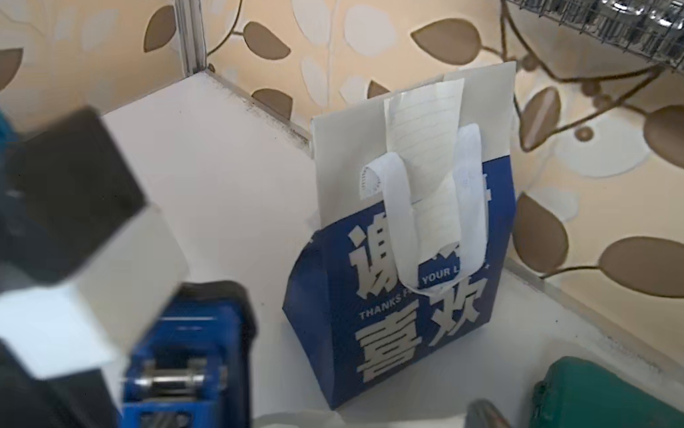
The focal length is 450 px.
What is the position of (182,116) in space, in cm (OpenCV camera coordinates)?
(-25.9, -15.0, 70.2)

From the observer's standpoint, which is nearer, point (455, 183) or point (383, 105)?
point (383, 105)

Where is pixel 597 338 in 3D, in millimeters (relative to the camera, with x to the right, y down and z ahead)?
(276, 124, 517)

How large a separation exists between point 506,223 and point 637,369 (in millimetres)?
227

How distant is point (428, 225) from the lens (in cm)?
37.5

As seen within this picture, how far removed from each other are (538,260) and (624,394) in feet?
0.599

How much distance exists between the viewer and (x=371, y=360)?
40.1 cm

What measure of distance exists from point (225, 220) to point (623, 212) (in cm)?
44.5

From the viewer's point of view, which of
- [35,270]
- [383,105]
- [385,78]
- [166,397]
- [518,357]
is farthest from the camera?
[385,78]

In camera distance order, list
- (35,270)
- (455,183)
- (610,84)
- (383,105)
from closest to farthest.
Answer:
(35,270) < (383,105) < (455,183) < (610,84)

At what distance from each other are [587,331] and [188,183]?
1.682 ft

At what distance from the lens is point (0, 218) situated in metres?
0.085

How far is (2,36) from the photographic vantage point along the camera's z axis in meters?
0.576

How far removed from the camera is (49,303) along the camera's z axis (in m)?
0.090

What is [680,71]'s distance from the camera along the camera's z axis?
0.833 feet

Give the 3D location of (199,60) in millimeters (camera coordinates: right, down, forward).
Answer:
(-270, -273, 814)

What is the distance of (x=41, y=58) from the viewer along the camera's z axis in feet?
2.057

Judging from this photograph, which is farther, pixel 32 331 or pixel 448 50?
pixel 448 50

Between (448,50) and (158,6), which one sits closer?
(448,50)

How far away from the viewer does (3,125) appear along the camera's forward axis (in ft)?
0.293

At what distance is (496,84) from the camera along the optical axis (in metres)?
0.368

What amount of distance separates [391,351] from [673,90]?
12.81 inches

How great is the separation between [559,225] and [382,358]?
26.9cm
